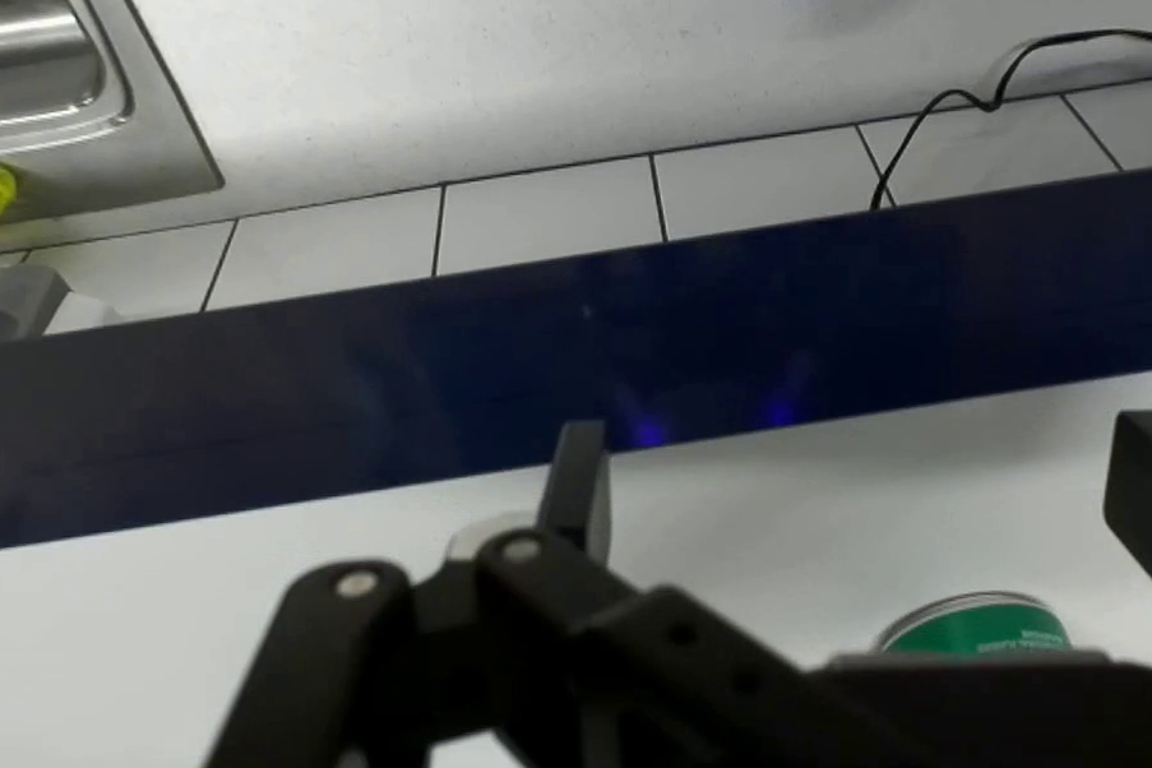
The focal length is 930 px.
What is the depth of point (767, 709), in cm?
7.9
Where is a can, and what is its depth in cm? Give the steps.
Pixel: (982, 630)
Opposite edges: (883, 630), (1060, 621)
Apparent size = sqrt((1060 - 883)^2 + (630 - 621)^2) = 177 px
Real size ≈ 4.9 cm
Depth = focal length * real size / apparent size = 930 * 4.9 / 177 = 25.7 cm
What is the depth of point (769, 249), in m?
0.25
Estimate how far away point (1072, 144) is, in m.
0.86
